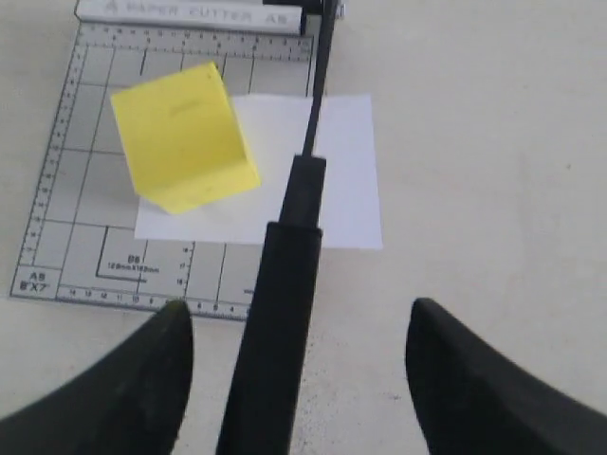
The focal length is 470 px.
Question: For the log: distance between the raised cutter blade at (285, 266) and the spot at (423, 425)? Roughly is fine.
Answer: 56 mm

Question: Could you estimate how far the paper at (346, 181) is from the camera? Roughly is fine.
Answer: 337 mm

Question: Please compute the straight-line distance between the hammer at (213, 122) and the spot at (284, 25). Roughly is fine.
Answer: can't see any hammer

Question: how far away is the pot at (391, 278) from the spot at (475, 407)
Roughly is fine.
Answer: not in this picture

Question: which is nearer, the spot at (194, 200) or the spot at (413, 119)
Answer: the spot at (194, 200)

